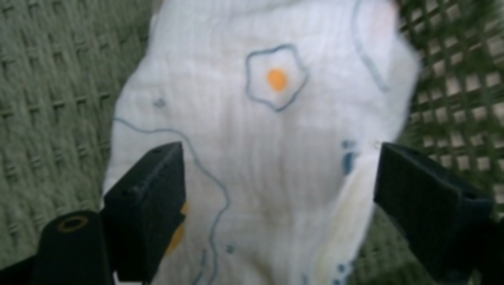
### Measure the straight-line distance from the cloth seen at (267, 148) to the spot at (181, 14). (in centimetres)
7.9 cm.

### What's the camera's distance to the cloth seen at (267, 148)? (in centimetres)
14.3 cm.

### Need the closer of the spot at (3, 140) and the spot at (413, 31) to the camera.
The spot at (3, 140).

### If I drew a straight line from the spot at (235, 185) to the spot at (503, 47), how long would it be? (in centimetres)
13.4 cm.

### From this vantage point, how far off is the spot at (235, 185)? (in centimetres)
14.5 cm.

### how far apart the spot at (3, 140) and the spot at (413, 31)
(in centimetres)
22.2 cm.

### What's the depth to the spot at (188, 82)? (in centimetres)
13.9 cm.

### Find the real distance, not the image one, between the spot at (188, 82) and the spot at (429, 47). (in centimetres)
13.2 cm.

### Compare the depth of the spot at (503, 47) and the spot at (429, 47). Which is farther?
The spot at (429, 47).

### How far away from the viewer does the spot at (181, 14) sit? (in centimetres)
14.1 cm.

